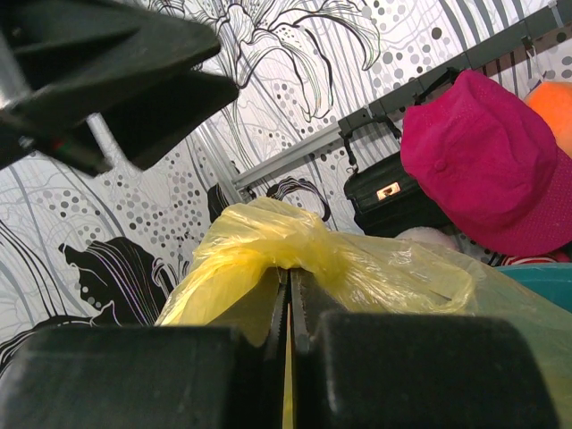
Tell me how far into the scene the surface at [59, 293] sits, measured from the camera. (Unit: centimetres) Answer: 62.1 cm
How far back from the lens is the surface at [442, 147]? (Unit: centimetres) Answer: 42.3 cm
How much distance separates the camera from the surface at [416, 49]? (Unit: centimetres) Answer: 54.3 cm
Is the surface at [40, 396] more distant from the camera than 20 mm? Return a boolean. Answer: true
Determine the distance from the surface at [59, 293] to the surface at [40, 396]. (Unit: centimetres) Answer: 71.8 cm
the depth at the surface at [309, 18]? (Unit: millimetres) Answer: 617 mm
